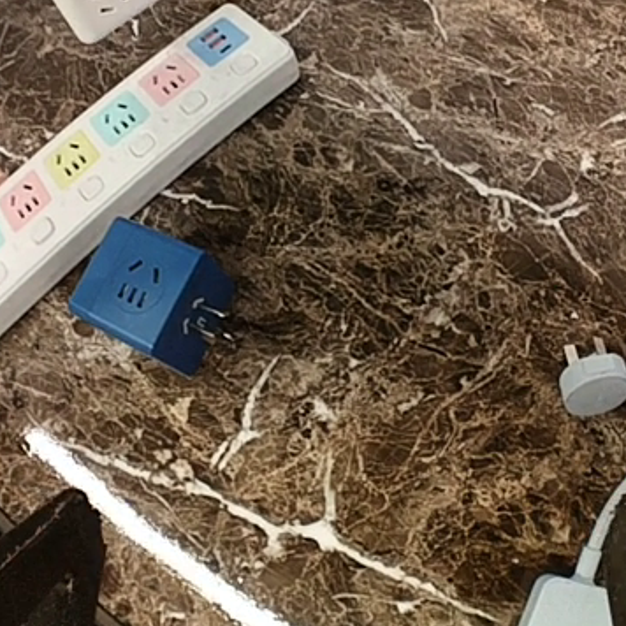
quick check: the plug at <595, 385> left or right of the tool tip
right
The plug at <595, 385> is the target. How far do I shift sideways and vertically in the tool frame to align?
Right: 0.117 m, down: 0.100 m
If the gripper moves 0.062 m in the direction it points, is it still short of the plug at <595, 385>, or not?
Yes
